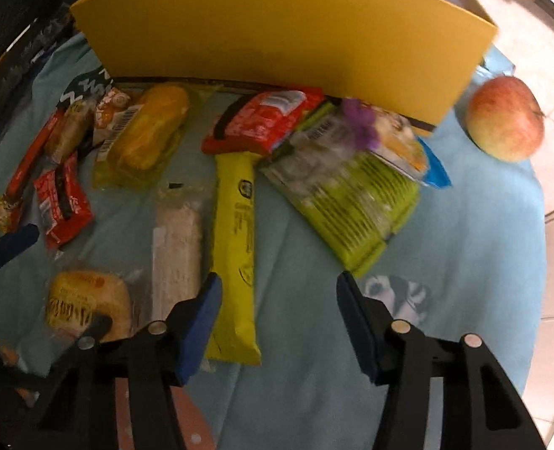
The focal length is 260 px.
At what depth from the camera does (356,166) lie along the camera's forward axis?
0.509ft

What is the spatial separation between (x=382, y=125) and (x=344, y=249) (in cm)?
8.0

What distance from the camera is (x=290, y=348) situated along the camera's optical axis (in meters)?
0.14

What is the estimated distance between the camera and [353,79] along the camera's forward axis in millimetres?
152

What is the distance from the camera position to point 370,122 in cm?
14.1

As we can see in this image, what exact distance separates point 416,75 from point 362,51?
0.04 metres

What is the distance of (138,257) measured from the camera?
165mm

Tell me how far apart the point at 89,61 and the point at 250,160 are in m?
0.30

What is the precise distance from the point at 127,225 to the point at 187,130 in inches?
3.51

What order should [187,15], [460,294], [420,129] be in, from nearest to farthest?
[187,15] < [460,294] < [420,129]

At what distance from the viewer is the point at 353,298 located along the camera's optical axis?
0.09m

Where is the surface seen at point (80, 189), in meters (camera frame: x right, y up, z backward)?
(-0.169, 0.028, -0.172)

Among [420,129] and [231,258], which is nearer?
[231,258]

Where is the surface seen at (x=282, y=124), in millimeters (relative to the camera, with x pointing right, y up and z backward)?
(3, 63, -154)

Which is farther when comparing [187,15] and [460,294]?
[460,294]

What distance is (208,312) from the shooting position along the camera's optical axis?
9.4cm

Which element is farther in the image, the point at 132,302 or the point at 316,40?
the point at 132,302

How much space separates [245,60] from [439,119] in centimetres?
15.3

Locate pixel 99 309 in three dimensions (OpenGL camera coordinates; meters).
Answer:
(-0.110, -0.054, -0.126)

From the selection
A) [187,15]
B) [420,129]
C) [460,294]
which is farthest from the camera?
[420,129]

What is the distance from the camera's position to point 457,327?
137 mm

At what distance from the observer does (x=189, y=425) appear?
12.9 cm

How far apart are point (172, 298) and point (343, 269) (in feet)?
0.34
